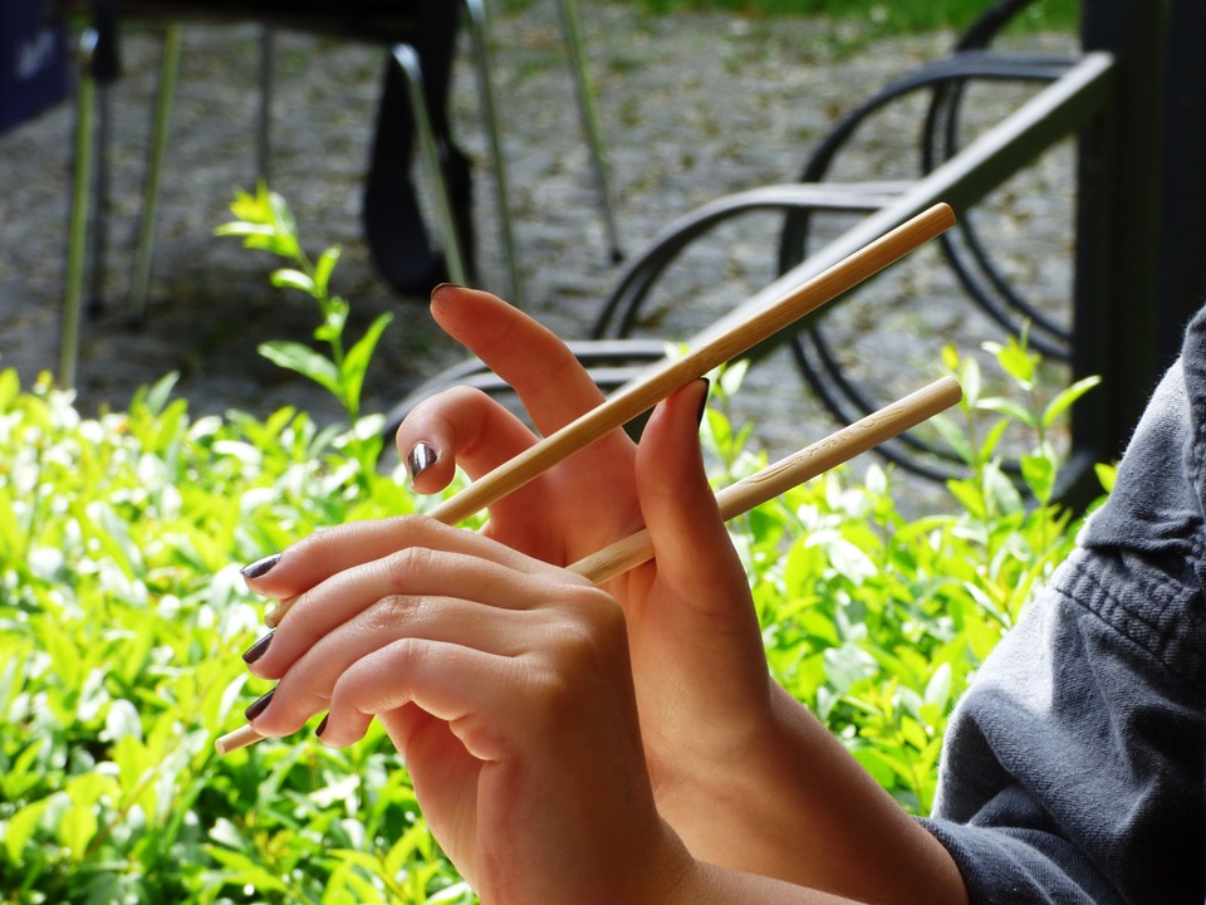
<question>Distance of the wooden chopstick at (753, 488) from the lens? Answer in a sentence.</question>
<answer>Seen from the camera, the wooden chopstick at (753, 488) lies at a depth of 0.66 meters.</answer>
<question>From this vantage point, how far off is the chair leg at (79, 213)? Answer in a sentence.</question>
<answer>Looking through the camera, the chair leg at (79, 213) is about 2.31 meters away.</answer>
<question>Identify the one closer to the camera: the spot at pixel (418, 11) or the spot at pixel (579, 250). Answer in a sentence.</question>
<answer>Between the spot at pixel (418, 11) and the spot at pixel (579, 250), the one closer to the camera is the spot at pixel (418, 11).</answer>
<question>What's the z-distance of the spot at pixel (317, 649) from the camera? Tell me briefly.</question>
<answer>The depth of the spot at pixel (317, 649) is 0.58 meters.</answer>
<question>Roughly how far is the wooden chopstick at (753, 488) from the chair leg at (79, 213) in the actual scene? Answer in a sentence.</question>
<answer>The straight-line distance between the wooden chopstick at (753, 488) and the chair leg at (79, 213) is 1.77 meters.</answer>
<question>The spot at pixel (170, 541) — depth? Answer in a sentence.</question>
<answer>The distance between the lens and the spot at pixel (170, 541) is 1.03 meters.</answer>
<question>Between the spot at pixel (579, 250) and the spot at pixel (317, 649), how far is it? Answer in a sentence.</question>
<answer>Going straight from the spot at pixel (317, 649) to the spot at pixel (579, 250) covers 2.52 meters.</answer>
